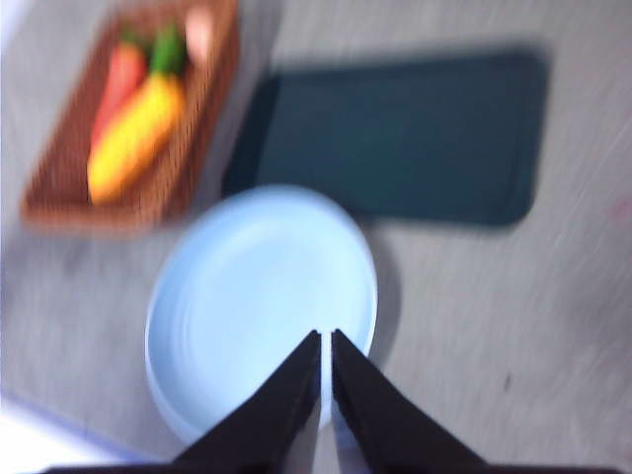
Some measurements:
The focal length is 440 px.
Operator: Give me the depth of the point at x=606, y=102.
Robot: The point at x=606, y=102 lies at roughly 0.316 metres from the camera.
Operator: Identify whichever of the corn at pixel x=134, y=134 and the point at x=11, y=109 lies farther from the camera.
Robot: Between the corn at pixel x=134, y=134 and the point at x=11, y=109, the greater distance from the camera belongs to the point at x=11, y=109.
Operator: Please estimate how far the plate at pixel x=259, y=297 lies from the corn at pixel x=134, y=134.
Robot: The plate at pixel x=259, y=297 and the corn at pixel x=134, y=134 sit about 0.221 metres from each other.
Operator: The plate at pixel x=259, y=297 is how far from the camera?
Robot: The plate at pixel x=259, y=297 appears at a camera distance of 0.368 metres.
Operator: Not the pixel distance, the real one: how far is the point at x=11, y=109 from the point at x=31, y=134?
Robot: The distance of the point at x=11, y=109 from the point at x=31, y=134 is about 0.100 metres.
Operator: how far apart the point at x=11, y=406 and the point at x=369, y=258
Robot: The Euclidean distance from the point at x=11, y=406 to the point at x=369, y=258 measures 0.387 metres.
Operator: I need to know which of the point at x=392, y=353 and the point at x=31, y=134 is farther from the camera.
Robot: As for the point at x=392, y=353 and the point at x=31, y=134, the farther away is the point at x=31, y=134.
